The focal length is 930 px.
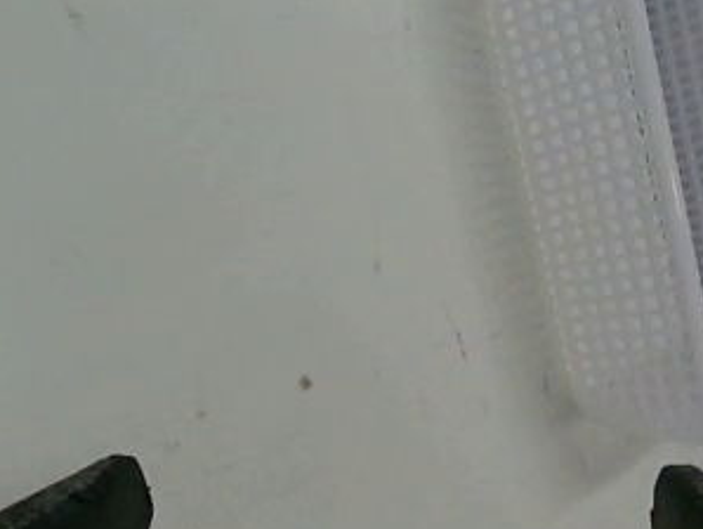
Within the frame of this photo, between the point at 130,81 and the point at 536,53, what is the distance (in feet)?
0.788

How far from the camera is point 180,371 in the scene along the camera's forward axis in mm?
335

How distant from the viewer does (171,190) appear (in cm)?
34.7

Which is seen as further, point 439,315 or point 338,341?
point 439,315

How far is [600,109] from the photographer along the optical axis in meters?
0.474

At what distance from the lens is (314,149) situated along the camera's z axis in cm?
40.7

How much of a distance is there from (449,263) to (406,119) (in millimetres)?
72

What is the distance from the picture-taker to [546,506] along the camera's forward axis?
0.494 m

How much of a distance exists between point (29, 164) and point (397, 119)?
7.66 inches

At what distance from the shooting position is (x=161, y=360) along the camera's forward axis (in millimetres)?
331

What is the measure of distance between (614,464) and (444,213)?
20.8cm

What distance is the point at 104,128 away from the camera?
33.2 centimetres

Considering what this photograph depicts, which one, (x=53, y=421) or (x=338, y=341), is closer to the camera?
(x=53, y=421)

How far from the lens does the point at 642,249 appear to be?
1.534 ft

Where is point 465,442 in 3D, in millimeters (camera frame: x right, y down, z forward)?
(57, 88, 450)

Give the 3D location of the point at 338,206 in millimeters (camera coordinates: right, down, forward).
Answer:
(-5, -24, 411)

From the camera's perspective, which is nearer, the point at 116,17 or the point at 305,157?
the point at 116,17
